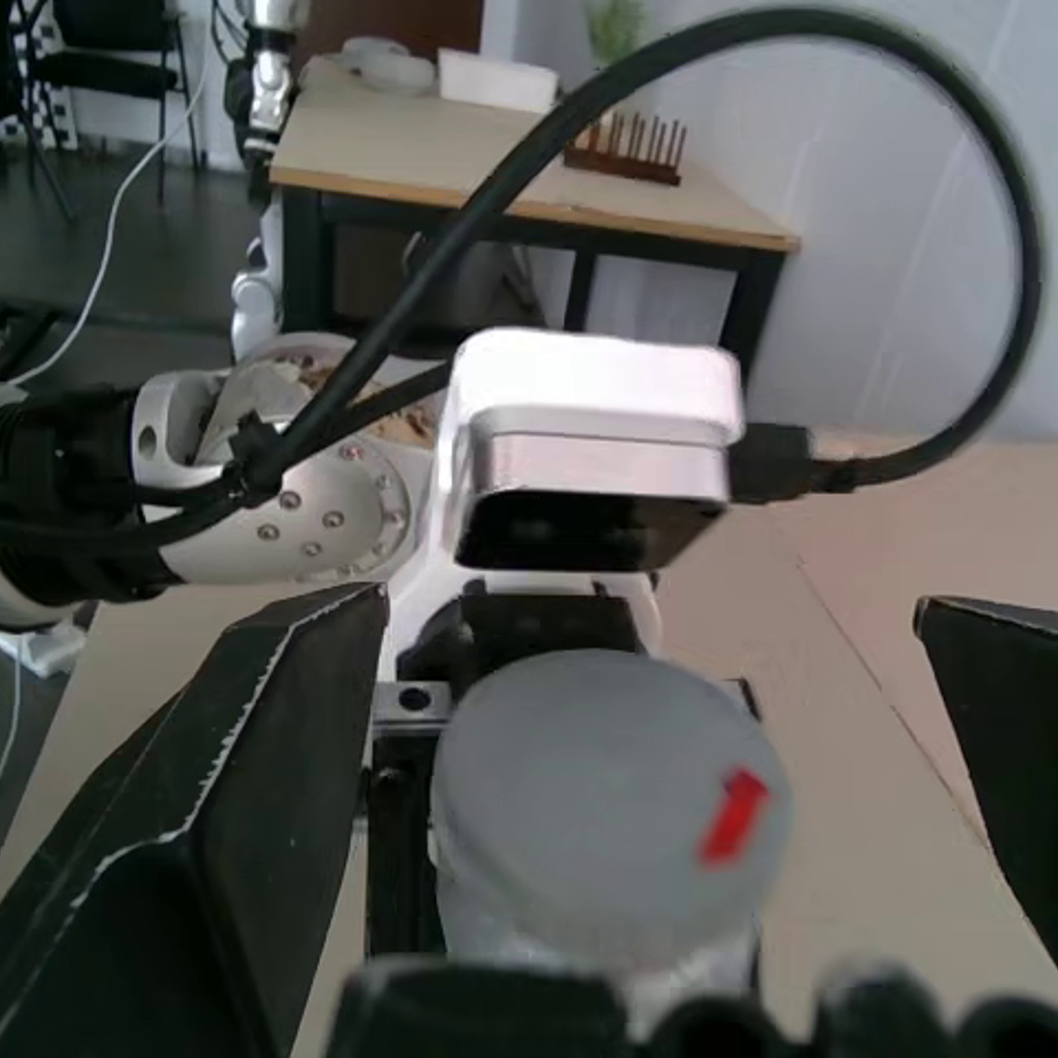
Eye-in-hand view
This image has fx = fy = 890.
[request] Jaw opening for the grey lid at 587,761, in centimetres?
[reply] 4.5 cm
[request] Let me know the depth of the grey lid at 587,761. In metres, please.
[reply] 0.115 m
